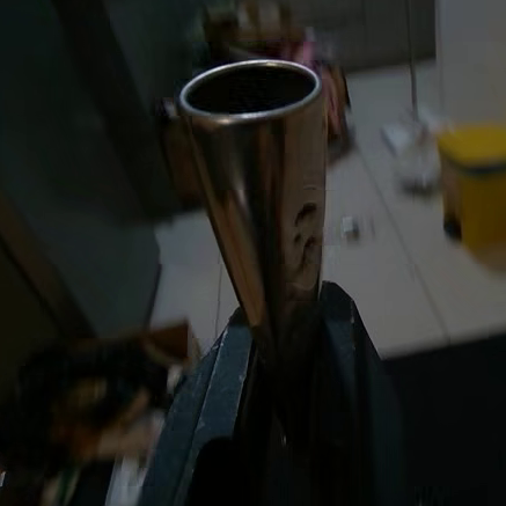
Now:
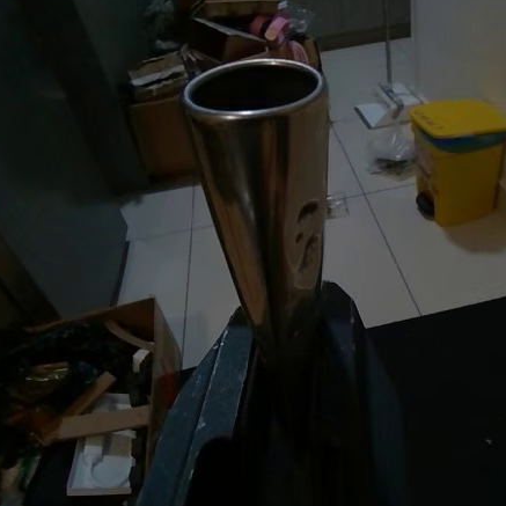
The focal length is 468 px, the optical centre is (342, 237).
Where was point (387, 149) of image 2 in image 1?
[413, 172]
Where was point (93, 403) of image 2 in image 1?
[130, 422]
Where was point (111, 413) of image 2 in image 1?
[146, 432]
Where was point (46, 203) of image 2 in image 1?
[88, 226]
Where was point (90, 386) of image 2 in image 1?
[127, 404]
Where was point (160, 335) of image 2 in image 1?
[193, 356]
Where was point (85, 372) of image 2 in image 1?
[122, 390]
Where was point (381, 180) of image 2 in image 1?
[407, 202]
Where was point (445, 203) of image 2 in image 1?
[472, 225]
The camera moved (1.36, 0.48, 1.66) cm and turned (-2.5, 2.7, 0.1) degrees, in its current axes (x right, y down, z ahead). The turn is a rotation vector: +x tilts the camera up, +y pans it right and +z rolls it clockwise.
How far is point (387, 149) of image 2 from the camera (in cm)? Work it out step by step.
Match in image 1: (413, 172)
Lens distortion: small
With the camera's turn undone = (413, 172) rotated by (2.5, -2.7, -0.1) degrees = (391, 151)
Parallax in x = 391 - 387 = 4 px, too small to triangulate
Estimated depth ≈ 149.5 cm
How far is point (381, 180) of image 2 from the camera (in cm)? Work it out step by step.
Match in image 1: (407, 202)
Lens distortion: small
With the camera's turn undone = (407, 202) rotated by (2.5, -2.7, -0.1) degrees = (385, 182)
Parallax in x = 385 - 381 = 4 px, too small to triangulate
Estimated depth ≈ 150.0 cm
